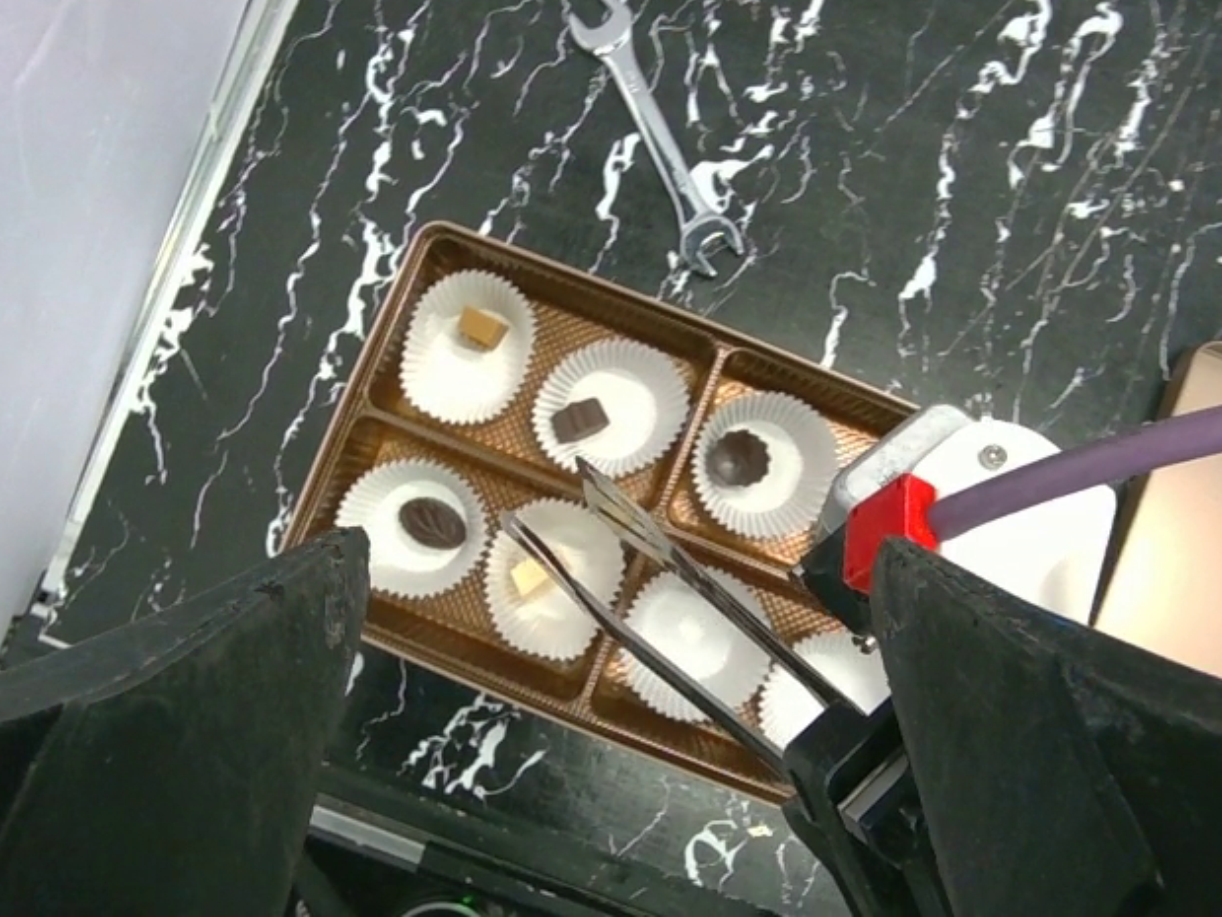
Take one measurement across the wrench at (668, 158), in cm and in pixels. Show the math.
Actual size ≈ 14.1 cm
Endpoints: (601, 24), (713, 246)
Apparent size = sqrt((713 - 601)^2 + (246 - 24)^2) = 249 px
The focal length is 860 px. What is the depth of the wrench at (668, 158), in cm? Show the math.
Distance = focal length * actual size / apparent size = 860 * 14.1 / 249 = 48.7 cm
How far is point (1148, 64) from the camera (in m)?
0.48
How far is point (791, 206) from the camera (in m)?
0.47
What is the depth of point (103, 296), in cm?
47.2
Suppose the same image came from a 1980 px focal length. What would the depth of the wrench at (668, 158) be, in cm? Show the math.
Distance = focal length * actual size / apparent size = 1980 * 14.1 / 249 = 112.1 cm
